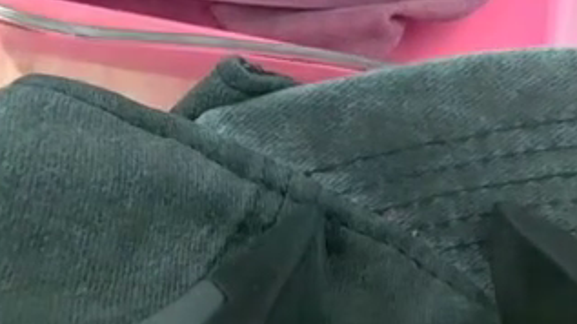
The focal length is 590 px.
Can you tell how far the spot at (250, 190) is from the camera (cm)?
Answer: Roughly 10.3 cm
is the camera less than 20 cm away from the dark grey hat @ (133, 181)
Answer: Yes
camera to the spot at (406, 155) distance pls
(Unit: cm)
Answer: Roughly 10.4 cm
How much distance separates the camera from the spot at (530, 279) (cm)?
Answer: Roughly 8.4 cm
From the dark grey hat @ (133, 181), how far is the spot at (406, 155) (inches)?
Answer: Roughly 1.8 in
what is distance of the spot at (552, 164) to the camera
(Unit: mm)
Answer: Roughly 102 mm
